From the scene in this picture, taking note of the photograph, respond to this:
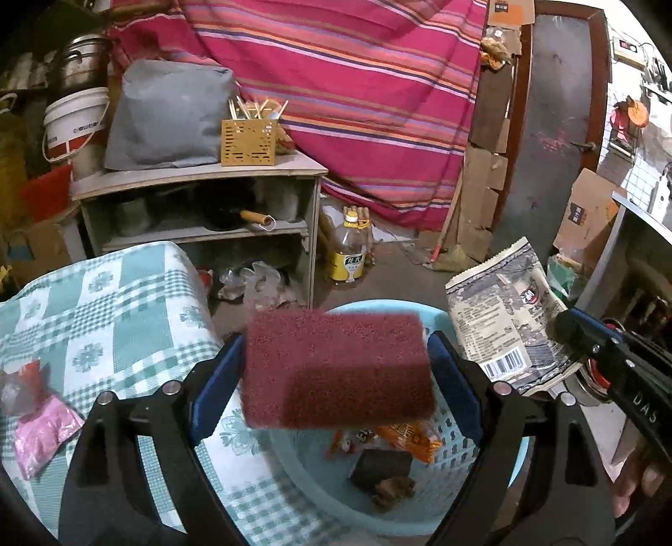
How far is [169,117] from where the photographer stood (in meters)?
0.525

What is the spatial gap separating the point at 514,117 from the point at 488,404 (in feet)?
5.497

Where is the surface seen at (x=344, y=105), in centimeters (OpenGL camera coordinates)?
(3.3, 66.6, -91.6)

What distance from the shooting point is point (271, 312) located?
11.5 centimetres

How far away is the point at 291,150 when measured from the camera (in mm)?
852

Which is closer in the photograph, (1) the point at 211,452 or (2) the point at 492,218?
(1) the point at 211,452

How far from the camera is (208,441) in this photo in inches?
5.89

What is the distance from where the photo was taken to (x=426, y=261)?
1457 mm

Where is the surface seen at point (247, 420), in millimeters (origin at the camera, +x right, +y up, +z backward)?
(-37, -63, -89)

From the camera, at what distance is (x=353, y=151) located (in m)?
1.051

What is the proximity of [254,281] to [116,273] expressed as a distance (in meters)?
0.603

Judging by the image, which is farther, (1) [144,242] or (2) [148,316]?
(1) [144,242]

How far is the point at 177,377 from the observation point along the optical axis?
192mm

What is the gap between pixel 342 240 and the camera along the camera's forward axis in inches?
42.13

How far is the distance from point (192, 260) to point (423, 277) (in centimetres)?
110.3

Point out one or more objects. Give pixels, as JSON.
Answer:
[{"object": "blue basket", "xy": [455, 477]}]

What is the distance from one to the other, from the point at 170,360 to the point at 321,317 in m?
0.193

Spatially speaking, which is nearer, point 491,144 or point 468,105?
point 468,105
